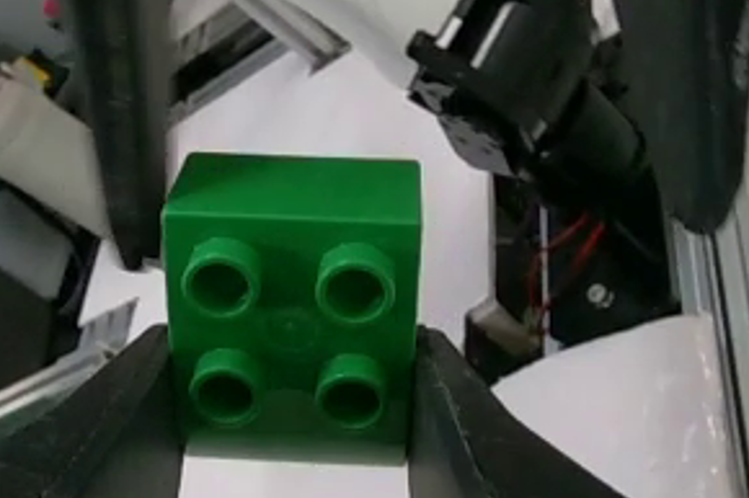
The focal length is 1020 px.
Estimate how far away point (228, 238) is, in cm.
12.3
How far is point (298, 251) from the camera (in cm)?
12.3
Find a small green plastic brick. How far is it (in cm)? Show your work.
Position in the image: (293, 256)
Edges: (283, 459), (295, 157)
Apparent span = √((295 - 283)² + (459 - 157)²) = 302 px
Real span ≈ 4.0 cm
Depth = focal length × real span / apparent span = 1020 × 4.0 / 302 = 13.5 cm
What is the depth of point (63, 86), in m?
2.579
